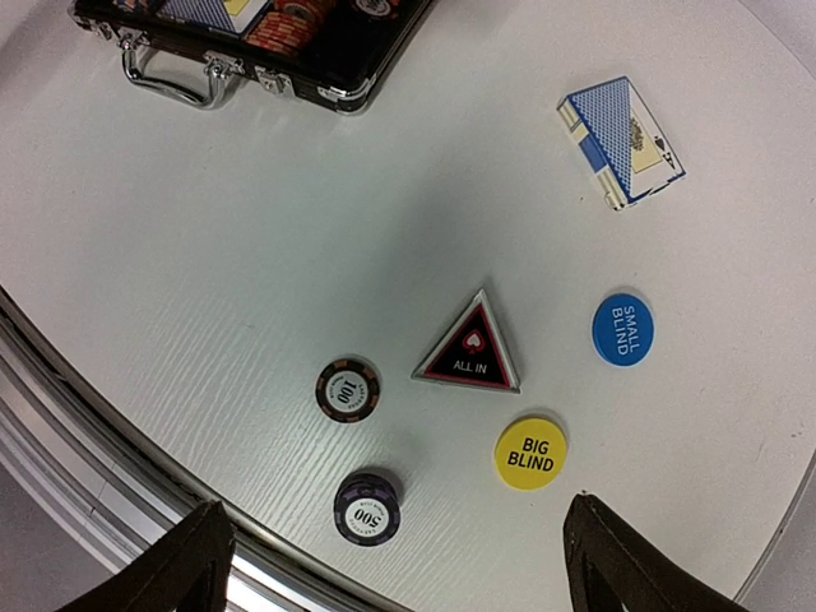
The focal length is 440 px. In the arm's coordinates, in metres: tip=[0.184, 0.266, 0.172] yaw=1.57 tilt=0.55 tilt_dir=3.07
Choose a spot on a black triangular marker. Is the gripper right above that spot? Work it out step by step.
Black triangular marker: pixel (468, 357)
Where the gripper would land: (383, 414)
Error right in the picture ≈ 0.053 m
Error up in the picture ≈ 0.035 m
Picture right, in the arm's axes = (cos(yaw), sin(yaw)) = (cos(1.57), sin(1.57)) = (0.001, 1.000)
Picture up, in the arm's axes = (-sin(yaw), cos(yaw)) = (-1.000, 0.001)
Move = error right * picture right + error up * picture up = 0.053 * (0.001, 1.000) + 0.035 * (-1.000, 0.001) = (-0.035, 0.053) m
Target = tip + move = (0.184, 0.266) + (-0.035, 0.053) = (0.149, 0.319) m
Distance to move = sqrt((-0.035)^2 + 0.053^2) = 0.064 m
Lined up (within 0.02 m)? 0.064 >= 0.02, so no
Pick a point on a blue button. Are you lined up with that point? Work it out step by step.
Blue button: pixel (621, 325)
Where the gripper would land: (383, 414)
Error right in the picture ≈ 0.165 m
Error up in the picture ≈ 0.052 m
Picture right, in the arm's axes = (cos(yaw), sin(yaw)) = (cos(1.57), sin(1.57)) = (0.001, 1.000)
Picture up, in the arm's axes = (-sin(yaw), cos(yaw)) = (-1.000, 0.001)
Move = error right * picture right + error up * picture up = 0.165 * (0.001, 1.000) + 0.052 * (-1.000, 0.001) = (-0.052, 0.165) m
Target = tip + move = (0.184, 0.266) + (-0.052, 0.165) = (0.132, 0.431) m
Distance to move = sqrt((-0.052)^2 + 0.165^2) = 0.173 m
Lined up (within 0.02 m)? 0.173 >= 0.02, so no
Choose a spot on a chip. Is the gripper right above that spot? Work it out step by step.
Chip: pixel (347, 389)
Where the gripper would land: (383, 414)
Error right in the picture ≈ -0.022 m
Error up in the picture ≈ 0.016 m
Picture right, in the arm's axes = (cos(yaw), sin(yaw)) = (cos(1.57), sin(1.57)) = (0.001, 1.000)
Picture up, in the arm's axes = (-sin(yaw), cos(yaw)) = (-1.000, 0.001)
Move = error right * picture right + error up * picture up = -0.022 * (0.001, 1.000) + 0.016 * (-1.000, 0.001) = (-0.016, -0.022) m
Target = tip + move = (0.184, 0.266) + (-0.016, -0.022) = (0.168, 0.244) m
Distance to move = sqrt((-0.016)^2 + (-0.022)^2) = 0.027 m
Lined up (within 0.02 m)? 0.027 >= 0.02, so no
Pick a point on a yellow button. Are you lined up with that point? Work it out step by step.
Yellow button: pixel (531, 449)
Where the gripper would land: (383, 414)
Error right in the picture ≈ 0.096 m
Error up in the picture ≈ -0.027 m
Picture right, in the arm's axes = (cos(yaw), sin(yaw)) = (cos(1.57), sin(1.57)) = (0.001, 1.000)
Picture up, in the arm's axes = (-sin(yaw), cos(yaw)) = (-1.000, 0.001)
Move = error right * picture right + error up * picture up = 0.096 * (0.001, 1.000) + (-0.027) * (-1.000, 0.001) = (0.027, 0.096) m
Target = tip + move = (0.184, 0.266) + (0.027, 0.096) = (0.211, 0.362) m
Distance to move = sqrt(0.027^2 + 0.096^2) = 0.100 m
Lined up (within 0.02 m)? 0.100 >= 0.02, so no
